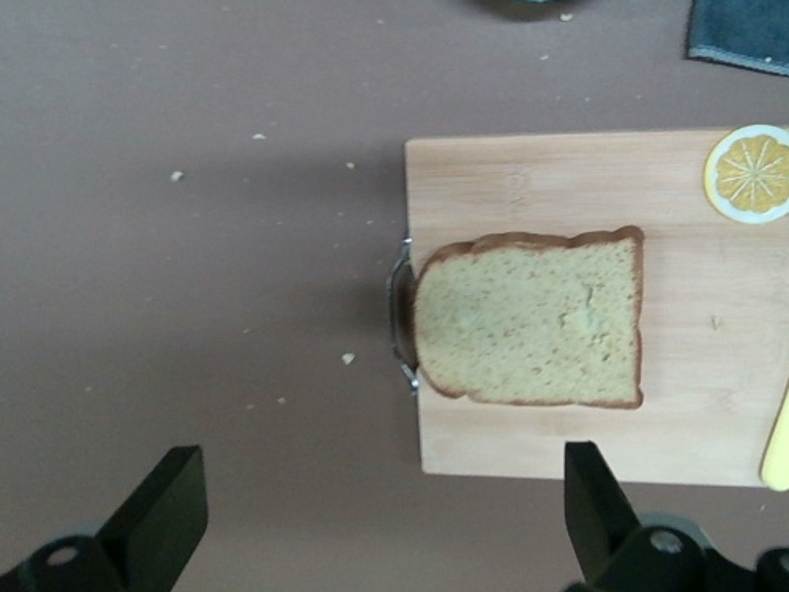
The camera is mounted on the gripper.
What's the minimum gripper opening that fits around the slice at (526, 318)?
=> approximately 13.7cm
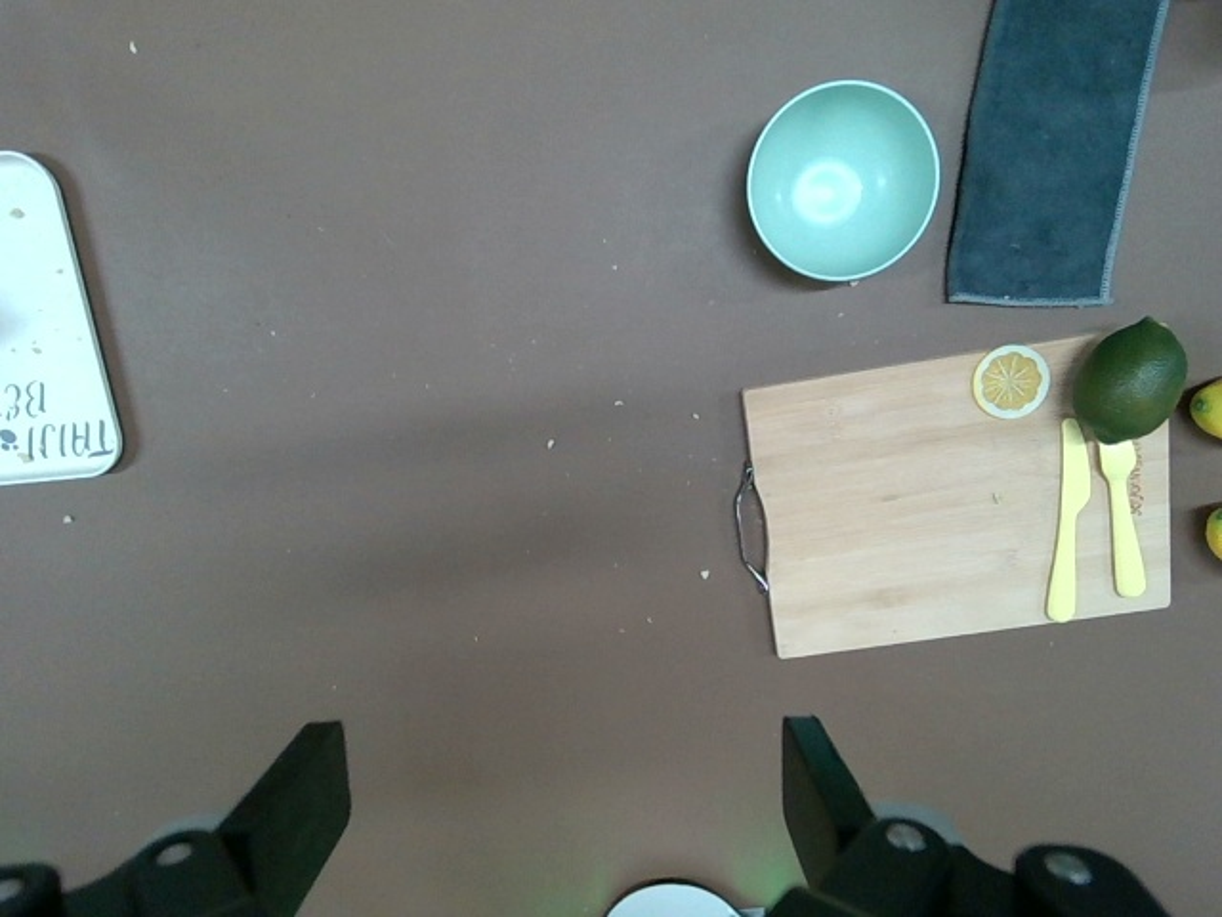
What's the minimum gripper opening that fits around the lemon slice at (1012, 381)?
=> approximately 5.8cm
